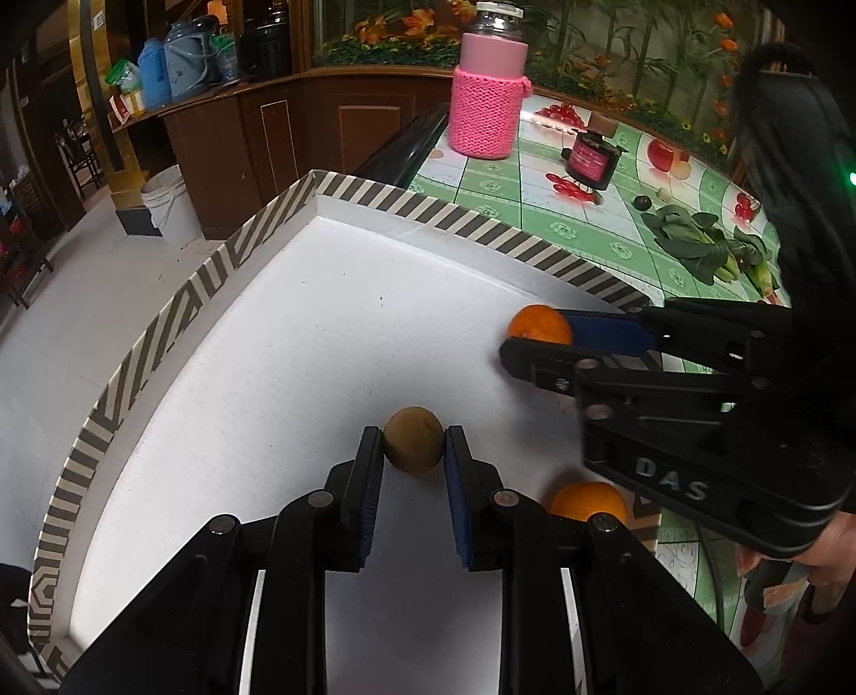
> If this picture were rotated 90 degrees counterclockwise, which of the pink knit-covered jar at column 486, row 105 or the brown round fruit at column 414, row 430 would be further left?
The pink knit-covered jar.
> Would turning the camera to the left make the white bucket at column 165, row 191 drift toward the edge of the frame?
No.
